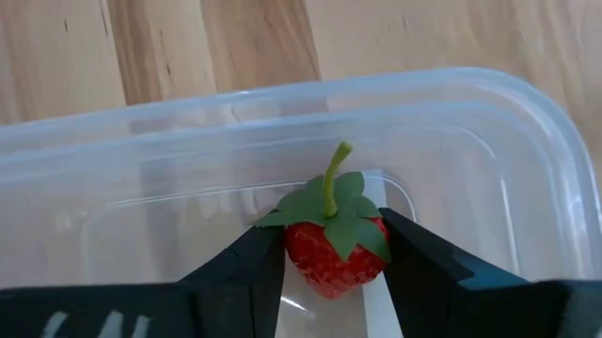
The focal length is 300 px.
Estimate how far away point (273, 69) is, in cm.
11.6
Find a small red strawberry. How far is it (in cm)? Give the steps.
Location: (335, 233)
Opposite edges: (303, 187), (381, 271)
Size in pixels = sqrt((381 - 303)**2 + (271 - 187)**2) = 115 px
Real size ~ 3.4 cm
Distance = focal length * real size / size in pixels = 300 * 3.4 / 115 = 8.9 cm
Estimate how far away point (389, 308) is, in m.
0.11
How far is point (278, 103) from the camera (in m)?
0.11
